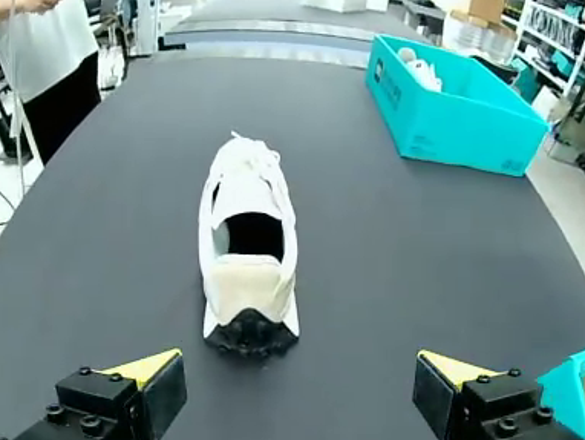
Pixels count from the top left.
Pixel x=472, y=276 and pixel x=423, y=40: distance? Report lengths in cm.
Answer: They're about 152.1 centimetres apart.
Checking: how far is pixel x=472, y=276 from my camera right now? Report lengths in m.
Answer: Depth: 0.373 metres.
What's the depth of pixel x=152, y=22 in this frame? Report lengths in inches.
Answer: Around 69.8 inches.
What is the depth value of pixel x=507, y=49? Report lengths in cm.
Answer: It's roughly 212.4 centimetres from the lens.
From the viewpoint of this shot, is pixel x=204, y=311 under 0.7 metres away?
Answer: Yes.
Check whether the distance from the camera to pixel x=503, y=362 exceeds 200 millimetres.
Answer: Yes.
